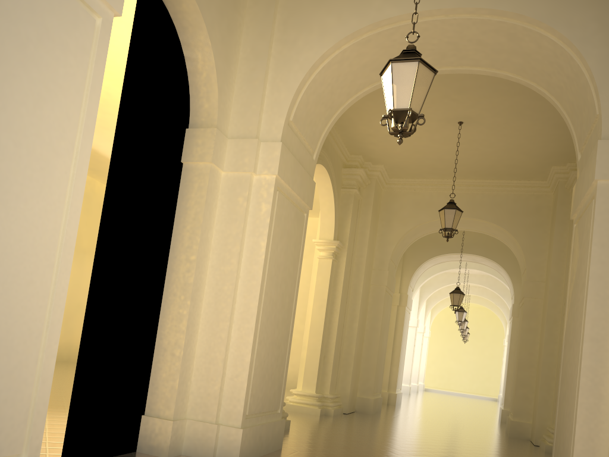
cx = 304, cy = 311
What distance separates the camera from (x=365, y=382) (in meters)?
14.4

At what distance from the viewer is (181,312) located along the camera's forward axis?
20.6 ft

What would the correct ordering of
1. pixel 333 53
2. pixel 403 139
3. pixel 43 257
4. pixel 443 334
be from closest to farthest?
pixel 43 257, pixel 333 53, pixel 403 139, pixel 443 334

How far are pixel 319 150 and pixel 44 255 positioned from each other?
17.8 feet

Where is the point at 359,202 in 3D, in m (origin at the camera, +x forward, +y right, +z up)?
(13.82, 1.46, 2.89)

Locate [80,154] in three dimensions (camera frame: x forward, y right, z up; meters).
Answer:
(3.45, -1.48, 1.04)

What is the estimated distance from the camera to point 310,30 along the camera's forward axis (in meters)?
6.63

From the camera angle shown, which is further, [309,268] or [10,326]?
[309,268]

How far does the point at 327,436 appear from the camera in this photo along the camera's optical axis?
932 cm

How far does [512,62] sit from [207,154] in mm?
4110

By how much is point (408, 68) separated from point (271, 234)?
2822mm

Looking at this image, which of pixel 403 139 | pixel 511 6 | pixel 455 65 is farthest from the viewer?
pixel 403 139

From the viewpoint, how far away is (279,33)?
6767 mm

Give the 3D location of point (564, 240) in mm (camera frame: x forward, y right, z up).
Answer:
(12340, 6165, 1694)

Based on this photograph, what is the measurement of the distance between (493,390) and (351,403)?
90.6 ft

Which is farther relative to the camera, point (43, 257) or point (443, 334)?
point (443, 334)

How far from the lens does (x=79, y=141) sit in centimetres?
345

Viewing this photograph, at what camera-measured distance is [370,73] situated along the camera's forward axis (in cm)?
733

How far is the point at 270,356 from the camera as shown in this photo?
22.9 ft

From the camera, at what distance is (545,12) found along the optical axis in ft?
18.9

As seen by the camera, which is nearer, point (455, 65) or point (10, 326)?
point (10, 326)

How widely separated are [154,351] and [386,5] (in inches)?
200

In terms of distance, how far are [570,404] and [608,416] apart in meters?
0.53
